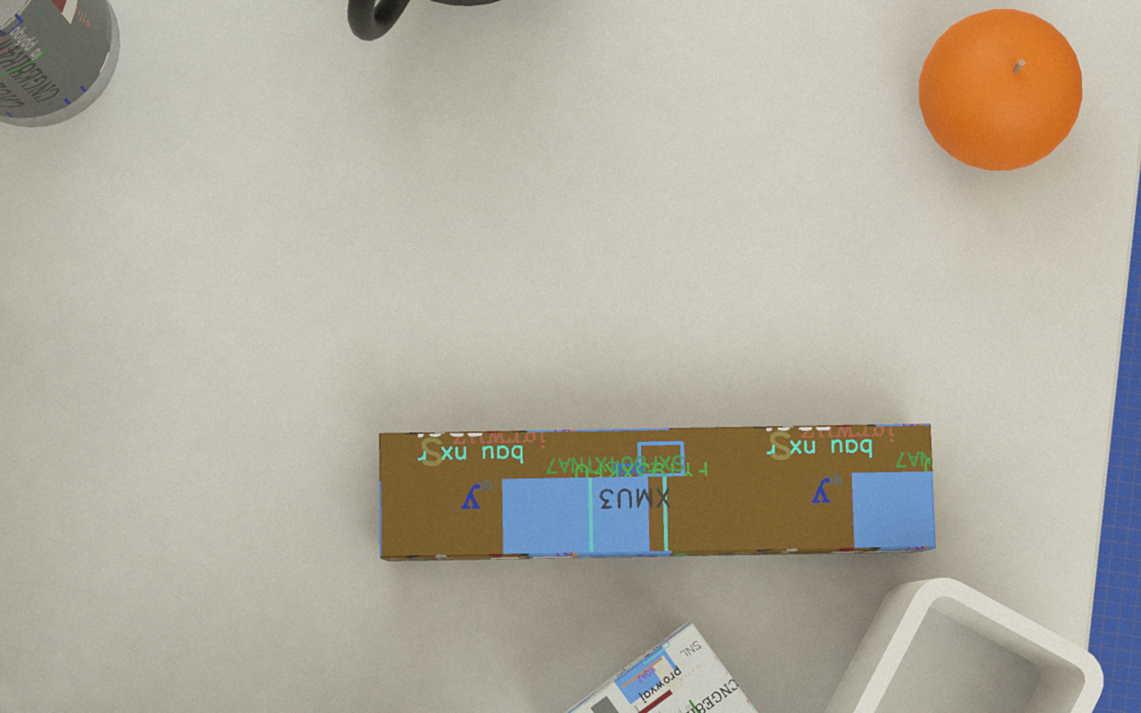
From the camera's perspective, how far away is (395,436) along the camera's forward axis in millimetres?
754

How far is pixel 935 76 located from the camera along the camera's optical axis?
76.5cm

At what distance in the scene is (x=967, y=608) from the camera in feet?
2.35

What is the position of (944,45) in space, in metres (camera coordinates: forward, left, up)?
(0.767, -0.141, 0.117)

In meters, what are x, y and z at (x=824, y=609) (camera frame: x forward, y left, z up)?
(0.781, -0.097, -0.097)

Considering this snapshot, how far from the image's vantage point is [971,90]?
75.4cm

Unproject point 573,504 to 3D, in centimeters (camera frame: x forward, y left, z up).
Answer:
(75.0, -0.1, -5.5)

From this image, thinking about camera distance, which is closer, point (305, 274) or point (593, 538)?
point (593, 538)

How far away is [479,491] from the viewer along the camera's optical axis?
751 mm

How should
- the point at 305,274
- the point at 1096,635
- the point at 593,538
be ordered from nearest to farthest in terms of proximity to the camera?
the point at 593,538, the point at 305,274, the point at 1096,635

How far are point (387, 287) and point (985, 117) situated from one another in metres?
0.24

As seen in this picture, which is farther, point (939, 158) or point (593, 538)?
point (939, 158)

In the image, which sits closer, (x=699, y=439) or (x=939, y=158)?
(x=699, y=439)

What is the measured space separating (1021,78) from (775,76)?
10.3 cm

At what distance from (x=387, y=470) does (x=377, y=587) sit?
2.22 inches

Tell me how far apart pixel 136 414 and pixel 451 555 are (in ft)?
0.46

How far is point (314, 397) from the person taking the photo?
79.3cm

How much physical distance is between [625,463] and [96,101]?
0.845 ft

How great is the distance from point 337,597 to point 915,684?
0.22 m

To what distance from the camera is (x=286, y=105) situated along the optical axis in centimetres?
80.8

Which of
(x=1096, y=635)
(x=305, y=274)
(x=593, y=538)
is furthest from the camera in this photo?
(x=1096, y=635)

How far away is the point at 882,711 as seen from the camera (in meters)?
0.77

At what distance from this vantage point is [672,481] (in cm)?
75.1
